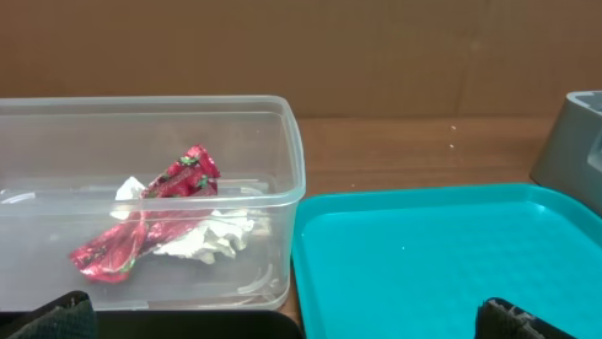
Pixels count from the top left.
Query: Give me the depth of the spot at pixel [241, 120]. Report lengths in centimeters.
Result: 40 centimeters.
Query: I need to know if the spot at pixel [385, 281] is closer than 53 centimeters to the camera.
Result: Yes.
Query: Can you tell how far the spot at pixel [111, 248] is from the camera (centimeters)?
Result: 26 centimeters.
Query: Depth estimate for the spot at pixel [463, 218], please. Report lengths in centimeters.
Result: 41 centimeters.
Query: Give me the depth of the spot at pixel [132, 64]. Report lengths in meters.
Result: 0.57 meters.
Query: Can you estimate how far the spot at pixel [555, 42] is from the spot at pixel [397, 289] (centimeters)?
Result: 50 centimeters.
